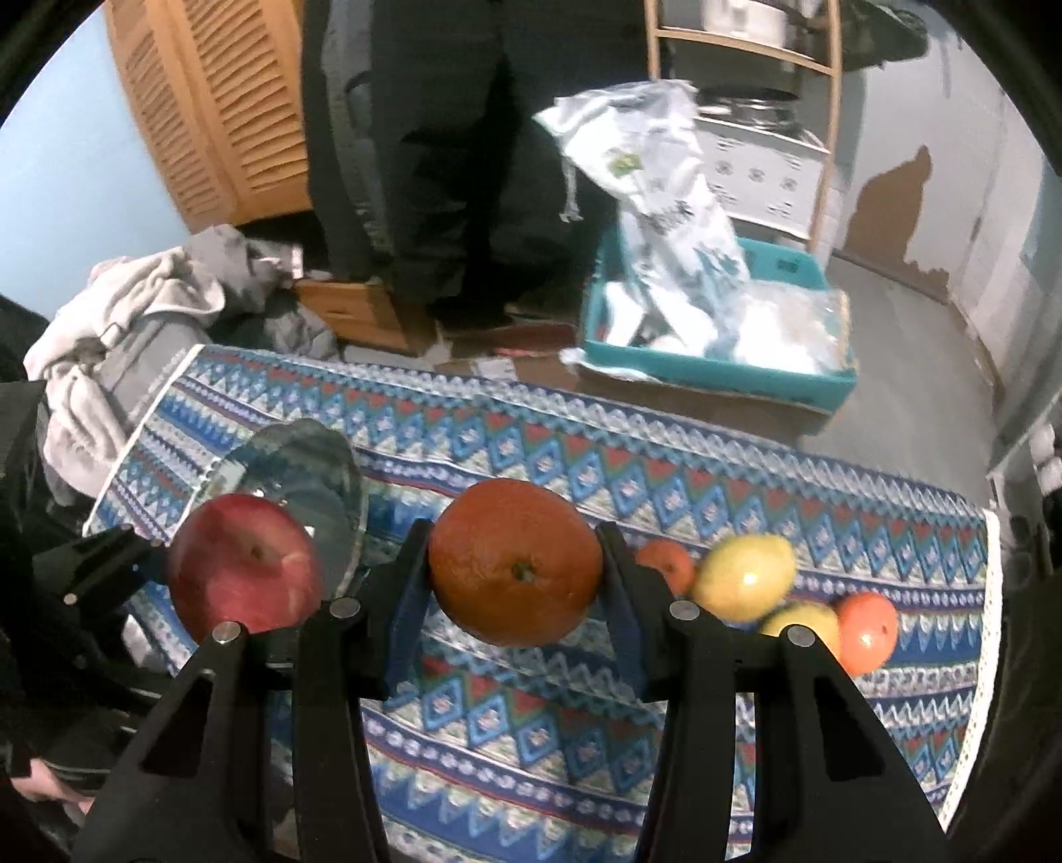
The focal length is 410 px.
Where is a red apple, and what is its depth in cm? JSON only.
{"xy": [241, 561], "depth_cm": 12.7}
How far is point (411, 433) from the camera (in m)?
0.387
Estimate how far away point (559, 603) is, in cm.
8.9
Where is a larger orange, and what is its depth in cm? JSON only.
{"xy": [514, 558], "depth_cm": 8.7}
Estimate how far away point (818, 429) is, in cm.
43.3
